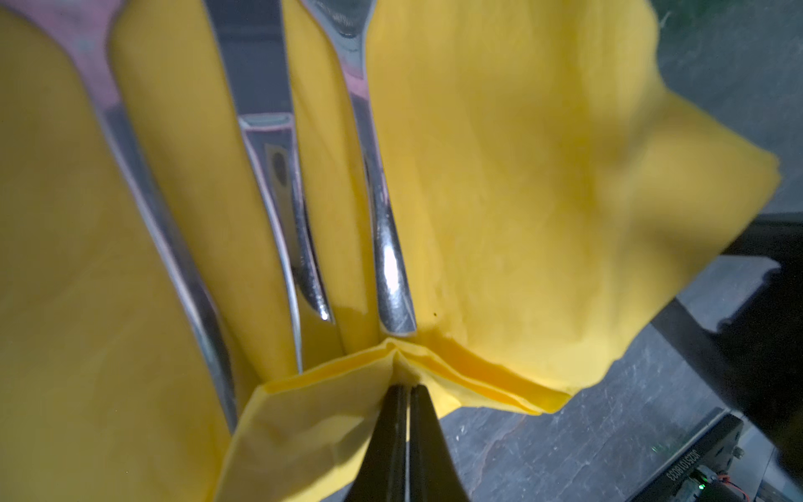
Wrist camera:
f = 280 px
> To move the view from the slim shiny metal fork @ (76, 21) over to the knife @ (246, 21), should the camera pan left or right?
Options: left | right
right
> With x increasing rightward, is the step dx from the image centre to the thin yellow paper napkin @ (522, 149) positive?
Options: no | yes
yes
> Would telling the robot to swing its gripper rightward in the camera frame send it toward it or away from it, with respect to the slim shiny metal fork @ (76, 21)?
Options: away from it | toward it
away from it
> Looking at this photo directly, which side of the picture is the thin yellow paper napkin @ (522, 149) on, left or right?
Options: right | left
right
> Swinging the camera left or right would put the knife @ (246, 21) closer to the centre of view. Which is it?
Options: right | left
left
